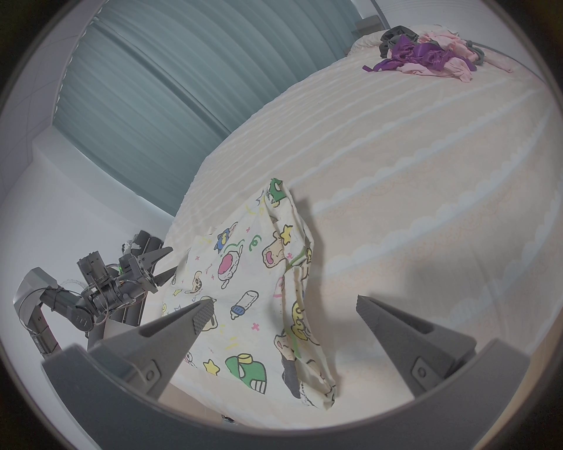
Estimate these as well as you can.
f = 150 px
Please compare the surface at (x=346, y=107) and the surface at (x=403, y=289) and say which is nearer to the camera. Tell me briefly. Closer: the surface at (x=403, y=289)
Does the surface at (x=178, y=139) fall at a range of less than 200 cm from the camera? (Y/N) Y.
how far apart the surface at (x=178, y=139) and the surface at (x=346, y=107)
I need it in centimetres. Tell me briefly. Straight line: 170.1 cm.
ok so the surface at (x=219, y=293) and the surface at (x=142, y=225), which one is further away from the camera in this shot
Answer in a sentence. The surface at (x=142, y=225) is further.
The surface at (x=295, y=279) or the surface at (x=161, y=192): which one is nearer the camera? Answer in a sentence. It looks like the surface at (x=295, y=279) is nearer.
How far is the surface at (x=161, y=192) from the surface at (x=219, y=293), in centimetres? Tell me briefly. Roughly 225.4 cm.
How far is the surface at (x=403, y=289) to the surface at (x=295, y=279), in centimetres? Answer in a sentence. They're about 8.7 cm apart.
